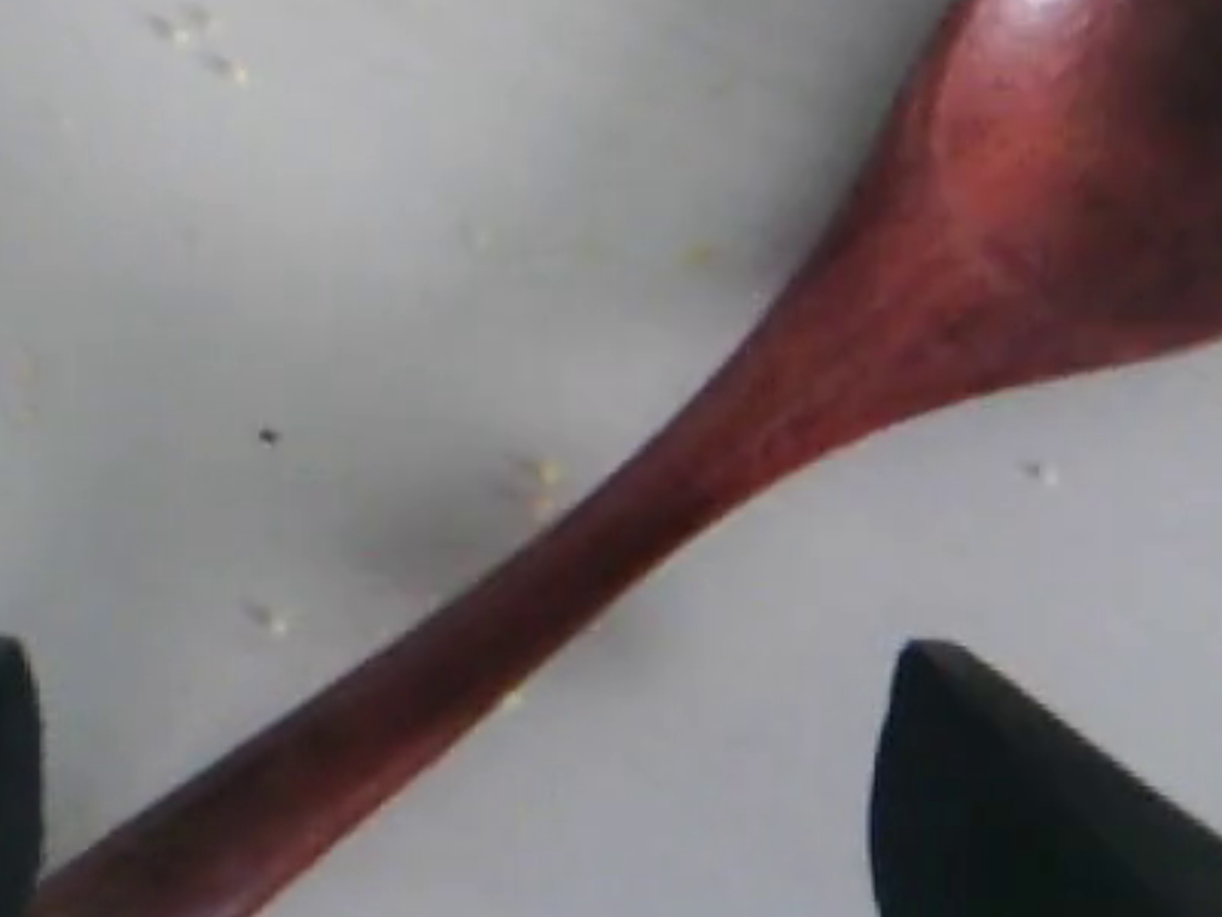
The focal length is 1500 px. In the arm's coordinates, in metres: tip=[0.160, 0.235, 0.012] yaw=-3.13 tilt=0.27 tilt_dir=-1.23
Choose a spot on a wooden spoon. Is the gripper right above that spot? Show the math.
Wooden spoon: pixel (1171, 123)
Going straight down, the gripper lands at: (475, 700)
Gap right in the picture ≈ 0.055 m
Gap up in the picture ≈ 0.050 m
Picture right, in the arm's axes = (cos(yaw), sin(yaw)) = (cos(-3.13), sin(-3.13)) = (-1.000, -0.012)
Picture up, in the arm's axes = (-sin(yaw), cos(yaw)) = (0.012, -1.000)
Move = gap right · picture right + gap up · picture up = 0.055 · (-1.000, -0.012) + 0.050 · (0.012, -1.000) = (-0.054, -0.051) m
New position = tip + move = (0.160, 0.235) + (-0.054, -0.051) = (0.106, 0.184) m
Length of the move = √((-0.054)² + (-0.051)²) = 0.074 m
Lined up (within 0.02 m)? 0.074 ≥ 0.02, so no
